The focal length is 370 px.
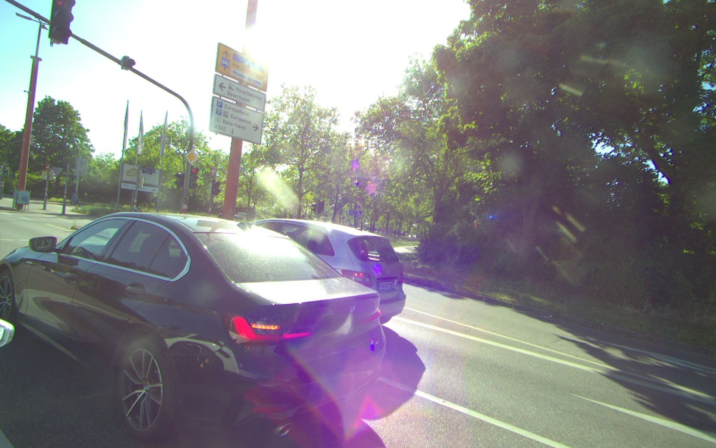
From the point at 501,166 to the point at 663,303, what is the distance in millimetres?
5945

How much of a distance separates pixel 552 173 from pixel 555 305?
4.04 m

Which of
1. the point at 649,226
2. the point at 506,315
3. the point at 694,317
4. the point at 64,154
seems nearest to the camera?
the point at 506,315

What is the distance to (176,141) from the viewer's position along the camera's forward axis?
126 ft

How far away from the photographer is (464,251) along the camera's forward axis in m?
15.3

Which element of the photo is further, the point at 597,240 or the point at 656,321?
the point at 597,240

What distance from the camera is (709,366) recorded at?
6915 mm

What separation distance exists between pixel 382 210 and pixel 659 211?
1836 cm

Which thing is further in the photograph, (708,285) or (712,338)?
(708,285)

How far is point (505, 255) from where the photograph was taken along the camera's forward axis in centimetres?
1430

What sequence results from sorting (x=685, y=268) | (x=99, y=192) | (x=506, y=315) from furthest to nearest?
(x=99, y=192), (x=685, y=268), (x=506, y=315)

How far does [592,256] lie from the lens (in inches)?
491

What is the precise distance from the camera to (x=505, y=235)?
1534cm

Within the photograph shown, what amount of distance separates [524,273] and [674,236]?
205 inches

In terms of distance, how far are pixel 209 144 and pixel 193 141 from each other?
2.42 metres

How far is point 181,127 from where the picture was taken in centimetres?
4008

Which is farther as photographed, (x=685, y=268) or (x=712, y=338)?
(x=685, y=268)

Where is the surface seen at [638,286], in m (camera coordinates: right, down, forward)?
(8.12, 1.48, 10.71)

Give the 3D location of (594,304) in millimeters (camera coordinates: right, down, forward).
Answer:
(7148, 2056, 11202)

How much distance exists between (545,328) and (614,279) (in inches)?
191

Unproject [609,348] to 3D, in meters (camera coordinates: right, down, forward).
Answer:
(4.85, 2.14, 7.12)

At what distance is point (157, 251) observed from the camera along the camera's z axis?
8.96 ft

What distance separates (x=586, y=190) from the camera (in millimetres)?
15001
